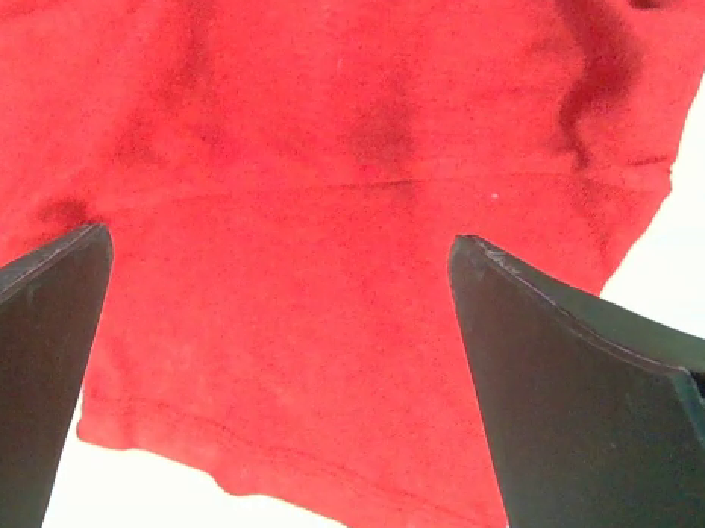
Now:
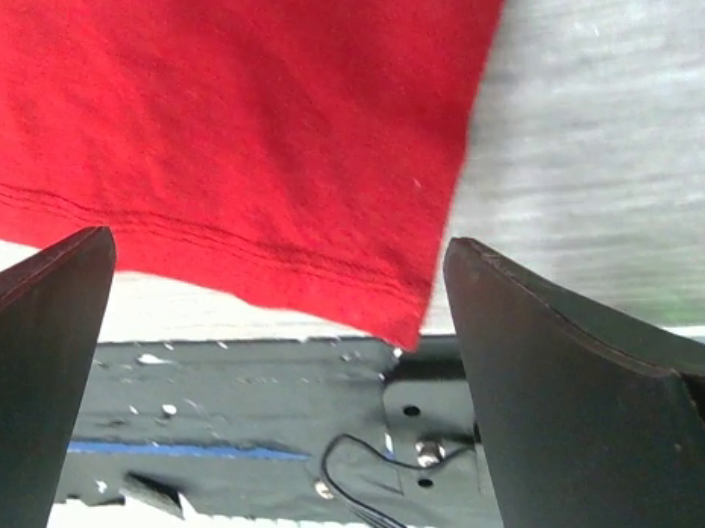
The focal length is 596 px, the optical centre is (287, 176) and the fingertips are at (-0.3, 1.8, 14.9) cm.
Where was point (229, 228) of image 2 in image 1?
[357, 469]
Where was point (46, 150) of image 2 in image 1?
[225, 391]
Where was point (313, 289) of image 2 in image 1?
[410, 527]
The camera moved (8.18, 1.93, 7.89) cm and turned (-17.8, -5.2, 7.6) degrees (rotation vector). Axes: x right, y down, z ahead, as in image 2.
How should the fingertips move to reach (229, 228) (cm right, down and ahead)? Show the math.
Match in image 1: (357, 469)
Lens distortion: small
Corrected for the turn = (357, 469) rotated by (17.8, 5.2, -7.6) degrees = (428, 253)
Disparity in x = 428 - 229 = 199 px
Pixels from centre = 428 - 287 = 141 px
Depth = (focal length * move right - pixels from centre * move ahead) / disparity = (596 * 8.18 - 141 * 7.89) / 199 = (4875.28 - 1112.49) / 199 = 3762.79 / 199 = 18.9 cm
Right of the camera = (x - centre x) * depth / focal length = (229 - 287) * 18.9 / 596 = -1.8 cm
Down from the camera = (y - centre y) * depth / focal length = (228 - 176) * 18.9 / 596 = 1.6 cm
Offset = (right, down, depth) - fingertips = (-1.8, 1.6, 18.9) - (-0.3, 1.8, 14.9) = (-1.5, -0.2, 4.0) cm
Between the fingers? no
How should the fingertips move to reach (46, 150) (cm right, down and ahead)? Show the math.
Match in image 1: (225, 391)
Lens distortion: small
Corrected for the turn = (225, 391) rotated by (17.8, 5.2, -7.6) degrees = (297, 200)
Disparity in x = 297 - 46 = 251 px
Pixels from centre = 297 - 287 = 10 px
Depth = (focal length * move right - pixels from centre * move ahead) / disparity = (596 * 8.18 - 10 * 7.89) / 251 = (4875.28 - 78.9) / 251 = 4796.38 / 251 = 19.1 cm
Right of the camera = (x - centre x) * depth / focal length = (46 - 287) * 19.1 / 596 = -7.7 cm
Down from the camera = (y - centre y) * depth / focal length = (150 - 176) * 19.1 / 596 = -0.8 cm
Offset = (right, down, depth) - fingertips = (-7.7, -0.8, 19.1) - (-0.3, 1.8, 14.9) = (-7.4, -2.6, 4.2) cm
Between the fingers? no
